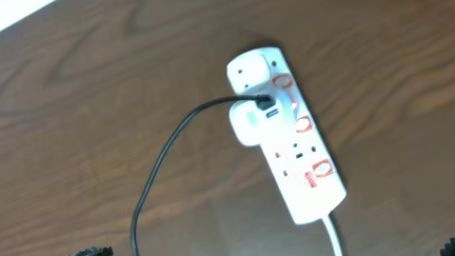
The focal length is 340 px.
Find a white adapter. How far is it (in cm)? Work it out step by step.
Pixel: (274, 125)
Opposite edges: (241, 55), (317, 219)
Size in pixels = √((317 − 241)² + (219 − 55)²) = 181 px
Physical size ≈ 20.7 cm
Depth = focal length × physical size / size in pixels = 340 × 20.7 / 181 = 38.9 cm
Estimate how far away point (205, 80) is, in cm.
44.0
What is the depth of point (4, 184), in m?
0.48
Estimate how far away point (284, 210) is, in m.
0.41
